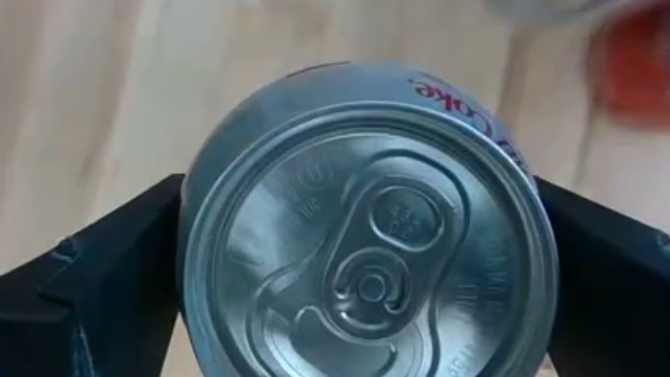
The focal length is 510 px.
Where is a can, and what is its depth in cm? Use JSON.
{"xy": [369, 251], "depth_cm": 8.2}
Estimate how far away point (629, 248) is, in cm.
7.1
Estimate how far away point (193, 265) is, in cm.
8.0
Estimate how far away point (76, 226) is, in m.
0.242
